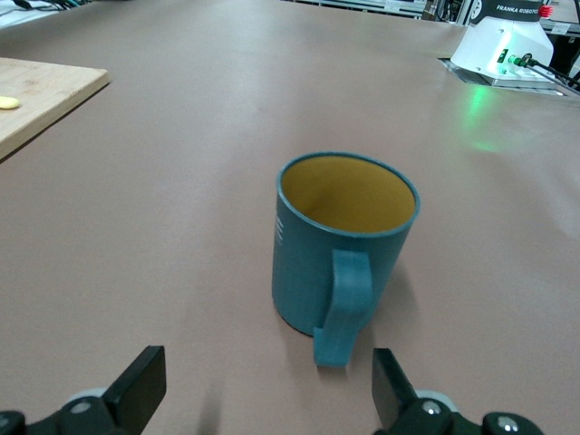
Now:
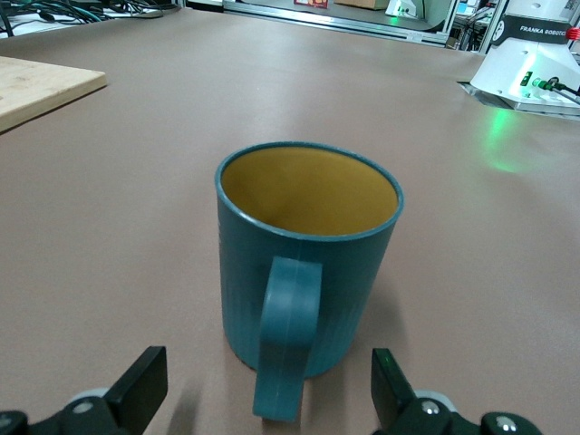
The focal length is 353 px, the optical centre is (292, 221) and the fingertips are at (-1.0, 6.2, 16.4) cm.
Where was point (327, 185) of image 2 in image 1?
[353, 185]
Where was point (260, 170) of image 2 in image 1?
[302, 176]
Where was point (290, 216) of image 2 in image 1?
[326, 211]
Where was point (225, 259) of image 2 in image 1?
[286, 252]
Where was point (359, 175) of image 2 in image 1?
[382, 179]
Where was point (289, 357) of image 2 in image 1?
[350, 319]
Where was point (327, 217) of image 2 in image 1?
[357, 212]
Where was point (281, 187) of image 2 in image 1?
[316, 188]
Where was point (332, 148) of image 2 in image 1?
[358, 156]
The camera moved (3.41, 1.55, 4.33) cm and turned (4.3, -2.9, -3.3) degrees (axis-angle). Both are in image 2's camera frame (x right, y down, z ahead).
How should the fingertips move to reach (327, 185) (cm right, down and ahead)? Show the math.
Same point in image 1: (353, 185)
Lens distortion: small
Without the rotation = (353, 185) rotated by (-4.3, 2.9, 3.3) degrees = (372, 215)
Parallax in x = 372 − 327 = 45 px
Pixels from centre = 372 − 292 = 80 px
Depth = (focal length × move right − pixels from centre × move ahead) ÷ parallax = (353 × 3.41 − 80 × 4.33) ÷ 45 = (1203.73 − 346.4) ÷ 45 = 857.33 ÷ 45 = 19.1 cm
Right of the camera = (x − centre x) × depth ÷ focal length = (327 − 292) × 19.1 ÷ 353 = 1.9 cm
Down from the camera = (y − centre y) × depth ÷ focal length = (185 − 221) × 19.1 ÷ 353 = -1.9 cm
From the fingertips = (right, down, depth) − fingertips = (1.9, -1.9, 19.1) − (-1.0, 6.2, 16.4) = (2.9, -8.1, 2.7) cm
Between the fingers? no
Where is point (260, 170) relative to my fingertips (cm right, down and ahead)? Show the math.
Same point in image 1: (302, 176)
Lens distortion: small
Without the rotation = (302, 176) rotated by (-4.3, 2.9, 3.3) degrees = (322, 204)
Parallax in x = 322 − 260 = 62 px
Pixels from centre = 322 − 292 = 30 px
Depth = (focal length × move right − pixels from centre × move ahead) ÷ parallax = (353 × 3.41 − 30 × 4.33) ÷ 62 = (1203.73 − 129.9) ÷ 62 = 1073.83 ÷ 62 = 17.3 cm
Right of the camera = (x − centre x) × depth ÷ focal length = (260 − 292) × 17.3 ÷ 353 = -1.6 cm
Down from the camera = (y − centre y) × depth ÷ focal length = (170 − 221) × 17.3 ÷ 353 = -2.5 cm
From the fingertips = (right, down, depth) − fingertips = (-1.6, -2.5, 17.3) − (-1.0, 6.2, 16.4) = (-0.6, -8.7, 0.9) cm
Between the fingers? no
